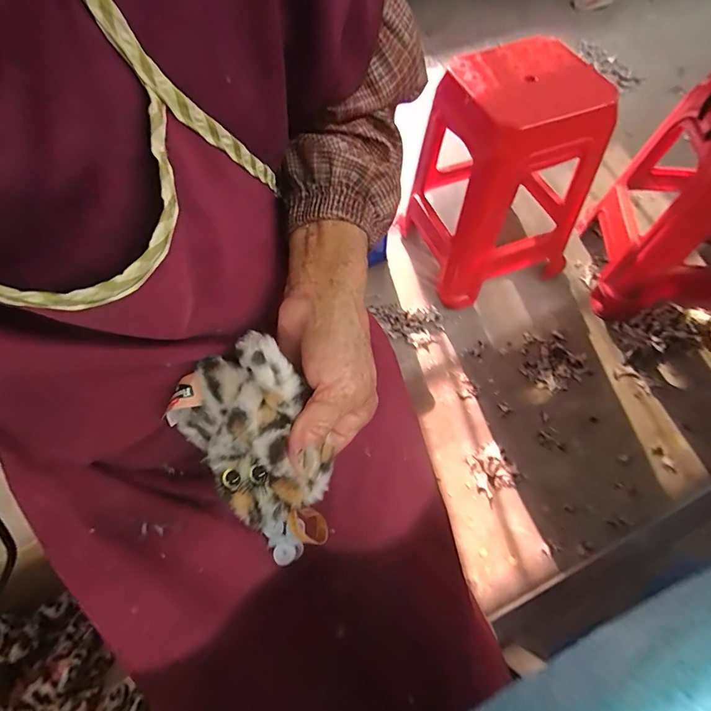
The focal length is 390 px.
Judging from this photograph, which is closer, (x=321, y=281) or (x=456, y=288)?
(x=321, y=281)

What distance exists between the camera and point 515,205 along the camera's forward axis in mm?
1258

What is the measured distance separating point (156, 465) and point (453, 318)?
3.082ft

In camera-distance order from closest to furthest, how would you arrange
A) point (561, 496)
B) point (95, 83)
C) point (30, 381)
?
1. point (95, 83)
2. point (30, 381)
3. point (561, 496)

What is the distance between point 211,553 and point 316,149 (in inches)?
12.24

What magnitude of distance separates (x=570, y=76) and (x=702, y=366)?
79.8cm

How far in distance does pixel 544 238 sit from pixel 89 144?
42.02 inches

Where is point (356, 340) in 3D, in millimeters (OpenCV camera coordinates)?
(1, -8, 226)

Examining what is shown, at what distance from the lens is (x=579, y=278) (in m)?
1.175

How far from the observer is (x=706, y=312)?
109.2 centimetres

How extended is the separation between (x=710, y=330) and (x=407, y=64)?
4.023ft

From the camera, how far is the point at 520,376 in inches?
40.56

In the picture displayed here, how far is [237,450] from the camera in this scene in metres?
0.236

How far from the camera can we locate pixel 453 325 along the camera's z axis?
1104 millimetres

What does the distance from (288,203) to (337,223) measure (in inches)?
1.88

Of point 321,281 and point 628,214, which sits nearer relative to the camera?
point 321,281

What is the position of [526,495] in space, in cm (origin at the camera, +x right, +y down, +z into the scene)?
(39.1, 32.0, 89.0)

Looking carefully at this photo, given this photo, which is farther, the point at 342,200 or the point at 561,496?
the point at 561,496

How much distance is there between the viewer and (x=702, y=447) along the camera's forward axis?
3.070 ft

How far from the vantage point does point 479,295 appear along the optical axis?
1.113 meters

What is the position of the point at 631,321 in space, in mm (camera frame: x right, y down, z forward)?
(751, -94, 1055)

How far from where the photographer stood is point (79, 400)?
207 millimetres

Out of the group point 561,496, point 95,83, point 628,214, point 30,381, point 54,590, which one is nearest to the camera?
point 95,83
